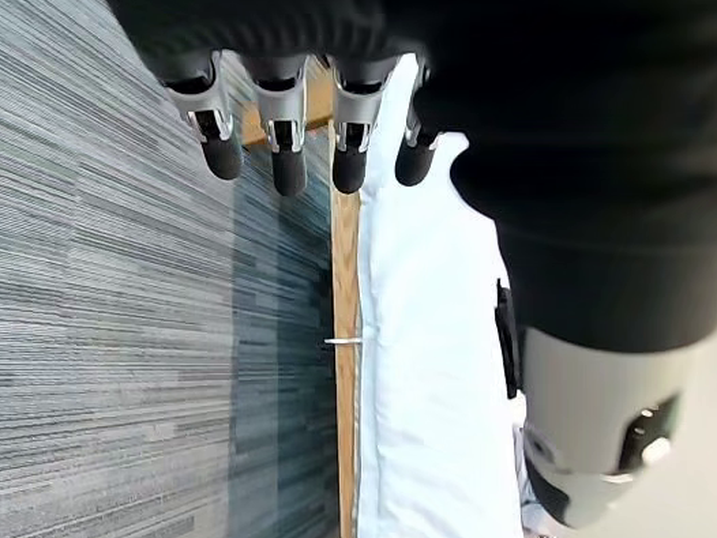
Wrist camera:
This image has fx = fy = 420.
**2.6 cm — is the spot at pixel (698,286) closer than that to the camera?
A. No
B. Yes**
A.

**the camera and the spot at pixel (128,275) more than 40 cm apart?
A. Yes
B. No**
A.

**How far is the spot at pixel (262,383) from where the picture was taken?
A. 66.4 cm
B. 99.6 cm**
B.

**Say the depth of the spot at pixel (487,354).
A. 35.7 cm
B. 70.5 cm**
B.

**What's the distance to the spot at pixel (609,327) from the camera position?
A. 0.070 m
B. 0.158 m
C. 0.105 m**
A.

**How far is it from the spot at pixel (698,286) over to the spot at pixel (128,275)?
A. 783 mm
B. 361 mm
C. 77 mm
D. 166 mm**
A.

